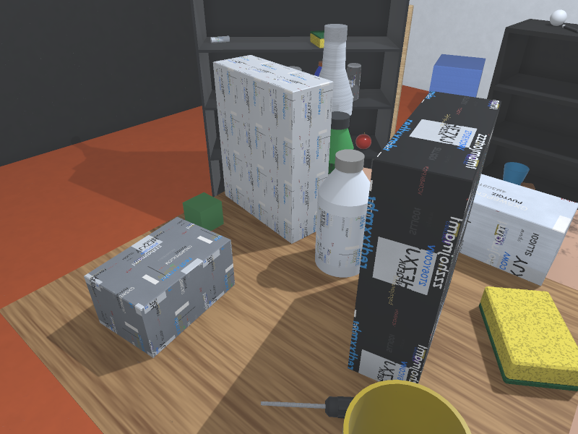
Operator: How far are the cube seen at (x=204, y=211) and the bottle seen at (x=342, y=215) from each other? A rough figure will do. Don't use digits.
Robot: Nineteen centimetres
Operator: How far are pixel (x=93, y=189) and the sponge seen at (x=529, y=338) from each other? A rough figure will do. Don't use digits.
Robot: Two hundred forty-one centimetres
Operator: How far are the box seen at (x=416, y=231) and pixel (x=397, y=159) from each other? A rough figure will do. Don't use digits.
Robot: Five centimetres
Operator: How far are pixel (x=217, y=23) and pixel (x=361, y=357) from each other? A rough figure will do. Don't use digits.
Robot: One hundred sixty centimetres
